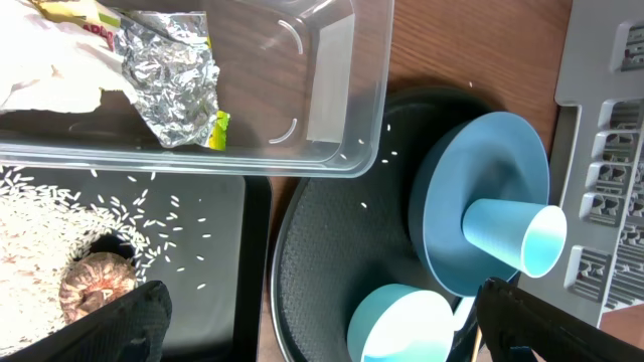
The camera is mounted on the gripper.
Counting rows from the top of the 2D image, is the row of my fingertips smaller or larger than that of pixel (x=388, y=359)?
smaller
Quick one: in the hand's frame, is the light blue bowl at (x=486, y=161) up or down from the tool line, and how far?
down by 8.0 cm
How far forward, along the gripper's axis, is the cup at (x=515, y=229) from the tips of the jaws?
about 20.1 cm
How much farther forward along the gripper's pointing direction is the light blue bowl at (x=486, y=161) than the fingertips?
about 29.5 cm
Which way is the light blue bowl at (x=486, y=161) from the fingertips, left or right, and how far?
right by 19.7 cm
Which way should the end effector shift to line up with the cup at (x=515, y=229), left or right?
right
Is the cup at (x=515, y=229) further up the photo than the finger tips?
yes
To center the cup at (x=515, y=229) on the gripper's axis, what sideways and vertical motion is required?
right by 19.2 cm, down by 11.4 cm
